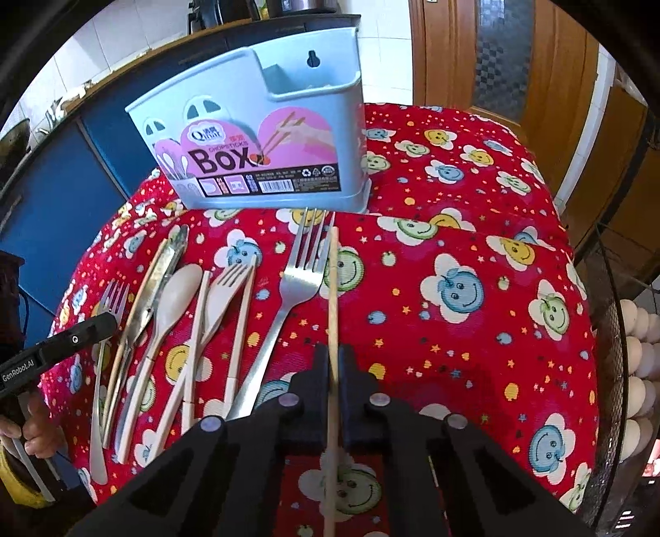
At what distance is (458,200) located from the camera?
0.18 m

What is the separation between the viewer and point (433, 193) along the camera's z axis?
0.647 feet

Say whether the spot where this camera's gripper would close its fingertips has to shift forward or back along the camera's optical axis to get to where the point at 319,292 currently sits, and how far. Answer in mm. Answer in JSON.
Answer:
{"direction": "forward", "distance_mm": 21}

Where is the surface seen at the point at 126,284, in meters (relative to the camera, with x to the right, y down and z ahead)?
(-0.200, -0.002, 0.188)

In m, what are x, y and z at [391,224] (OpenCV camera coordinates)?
(0.039, -0.040, 0.157)

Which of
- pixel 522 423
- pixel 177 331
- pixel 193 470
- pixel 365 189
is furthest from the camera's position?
pixel 365 189

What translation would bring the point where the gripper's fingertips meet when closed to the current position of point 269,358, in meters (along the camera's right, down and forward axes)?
(-0.035, 0.003, 0.004)

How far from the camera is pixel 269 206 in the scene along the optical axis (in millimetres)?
193

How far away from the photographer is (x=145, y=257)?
0.641ft

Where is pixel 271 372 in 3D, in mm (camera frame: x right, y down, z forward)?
(-32, 46, 130)

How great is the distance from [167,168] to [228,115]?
0.10 meters

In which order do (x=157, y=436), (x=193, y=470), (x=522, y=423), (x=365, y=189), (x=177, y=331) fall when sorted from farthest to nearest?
(x=365, y=189) → (x=177, y=331) → (x=157, y=436) → (x=522, y=423) → (x=193, y=470)

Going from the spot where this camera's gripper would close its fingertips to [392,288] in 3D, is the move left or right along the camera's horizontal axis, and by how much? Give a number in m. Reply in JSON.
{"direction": "right", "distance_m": 0.034}

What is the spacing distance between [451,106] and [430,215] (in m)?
1.22

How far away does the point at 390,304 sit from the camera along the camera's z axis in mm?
138

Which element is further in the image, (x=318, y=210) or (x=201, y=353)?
(x=318, y=210)

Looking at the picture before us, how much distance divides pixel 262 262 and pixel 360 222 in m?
0.07

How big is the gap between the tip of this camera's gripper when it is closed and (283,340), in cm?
3.0

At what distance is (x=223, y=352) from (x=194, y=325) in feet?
0.09

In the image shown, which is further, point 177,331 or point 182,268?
point 182,268

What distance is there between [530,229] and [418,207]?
0.332 feet

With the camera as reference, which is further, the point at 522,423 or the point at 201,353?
the point at 201,353

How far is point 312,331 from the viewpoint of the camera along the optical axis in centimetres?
13.9

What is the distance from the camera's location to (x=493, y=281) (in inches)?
5.14

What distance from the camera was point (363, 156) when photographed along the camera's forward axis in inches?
6.70

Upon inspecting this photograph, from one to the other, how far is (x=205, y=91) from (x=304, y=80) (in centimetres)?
7.7

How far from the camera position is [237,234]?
0.594ft
